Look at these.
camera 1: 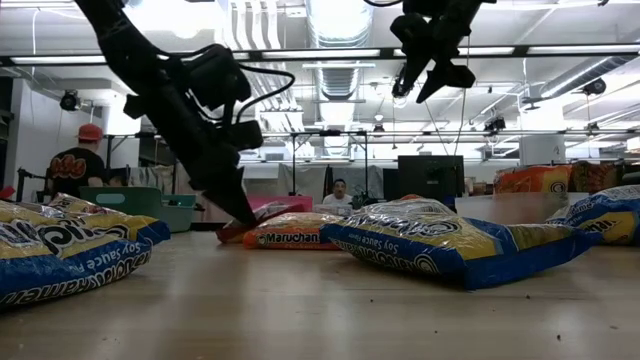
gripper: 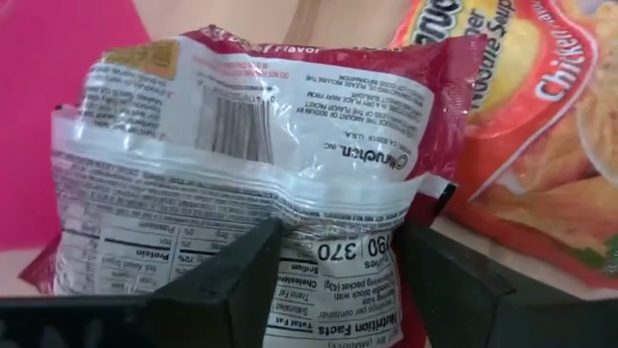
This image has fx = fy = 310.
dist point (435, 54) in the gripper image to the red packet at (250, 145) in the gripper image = 68 mm
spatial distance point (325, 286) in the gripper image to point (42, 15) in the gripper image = 196 mm
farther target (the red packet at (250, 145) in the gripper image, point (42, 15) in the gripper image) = point (42, 15) in the gripper image
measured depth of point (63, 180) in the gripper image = 94 mm
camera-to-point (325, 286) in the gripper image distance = 98 mm
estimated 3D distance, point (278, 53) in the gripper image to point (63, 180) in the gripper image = 77 mm
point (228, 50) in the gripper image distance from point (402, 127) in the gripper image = 60 mm
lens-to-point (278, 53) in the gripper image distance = 100 mm
